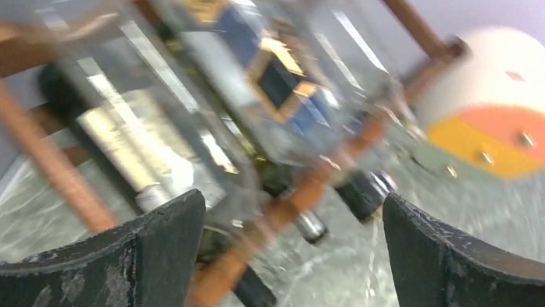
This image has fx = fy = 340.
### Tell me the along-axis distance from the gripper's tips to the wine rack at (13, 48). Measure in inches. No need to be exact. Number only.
4

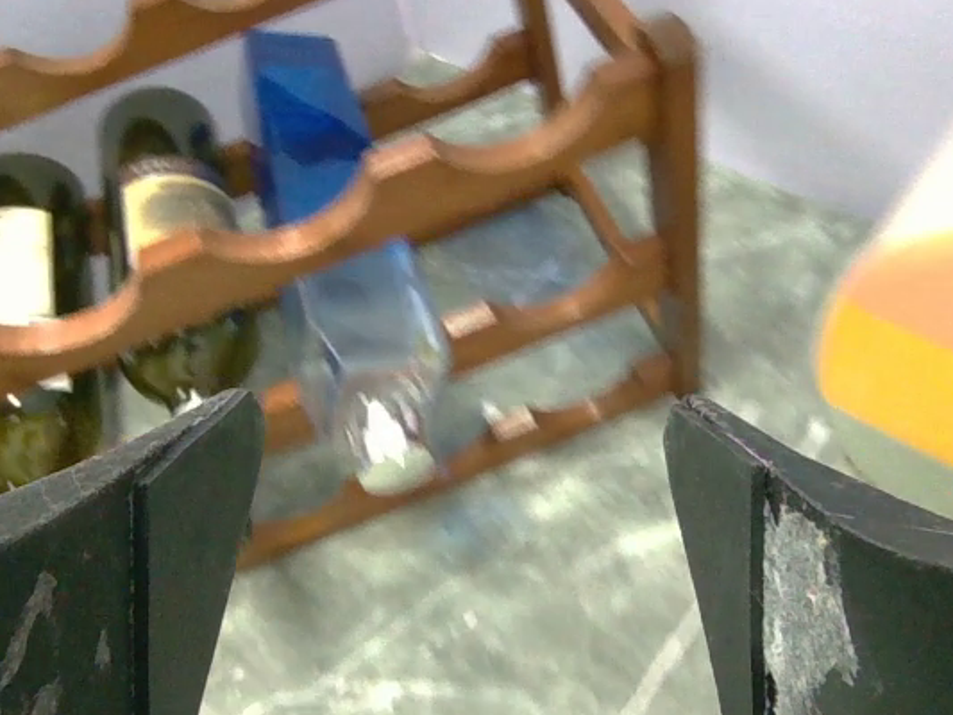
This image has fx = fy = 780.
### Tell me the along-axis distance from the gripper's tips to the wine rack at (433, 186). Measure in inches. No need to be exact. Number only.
6

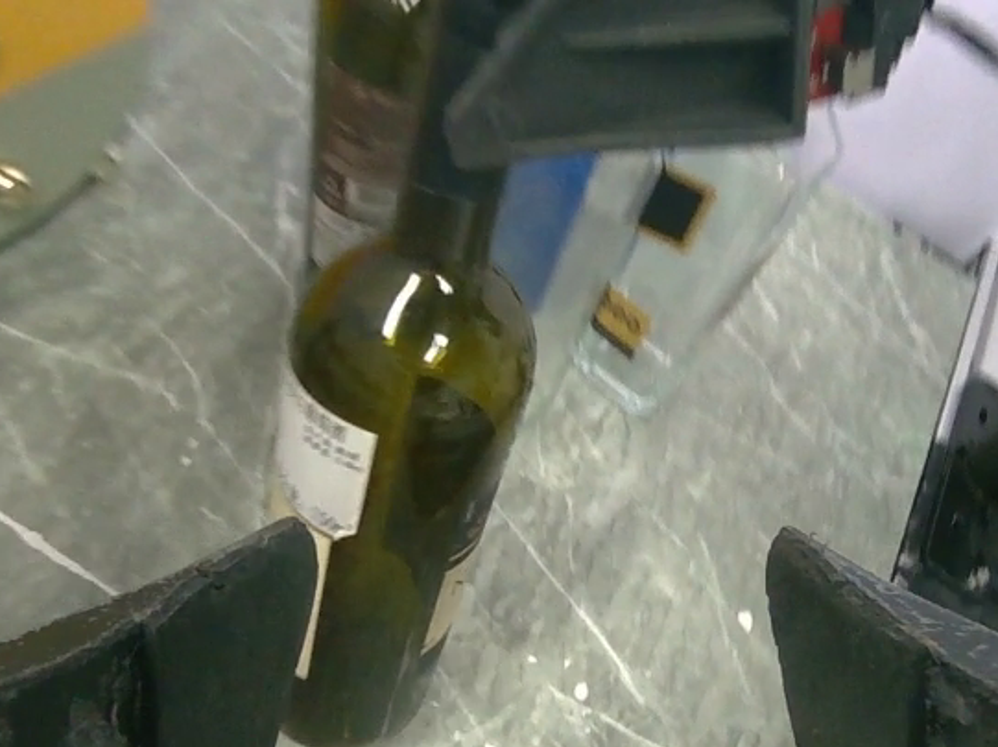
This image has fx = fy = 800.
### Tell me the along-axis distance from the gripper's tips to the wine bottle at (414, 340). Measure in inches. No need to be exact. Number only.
3

